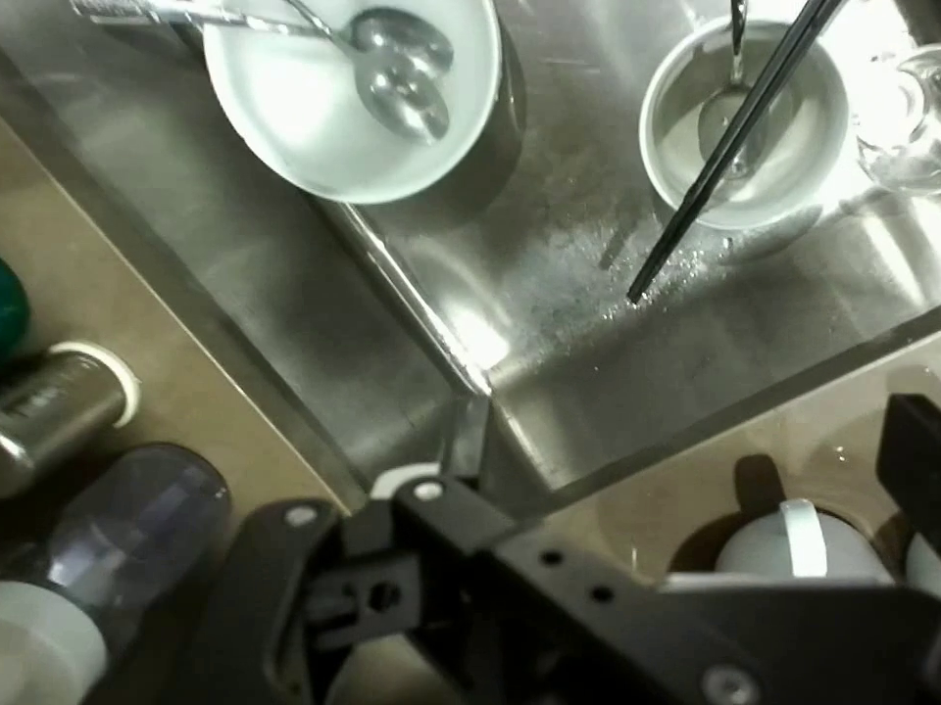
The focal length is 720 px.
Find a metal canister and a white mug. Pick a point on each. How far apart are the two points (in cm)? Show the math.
Metal canister: at (34, 422), depth ≈ 31.1 cm
White mug: at (853, 556), depth ≈ 30.7 cm
Gap in the image plane ≈ 35.7 cm
Depth gap = 31.1 − 30.7 = 0.4 cm
Distance = √(gap in the image plane² + depth gap²) = √(35.7² + 0.4²) = 35.7 cm
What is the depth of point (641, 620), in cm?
7.9
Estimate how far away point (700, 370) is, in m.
0.507
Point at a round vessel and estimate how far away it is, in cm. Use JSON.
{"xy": [793, 180], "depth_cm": 41.7}
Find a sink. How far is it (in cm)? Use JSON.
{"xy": [631, 380], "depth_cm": 51.8}
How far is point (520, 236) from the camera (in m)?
0.496
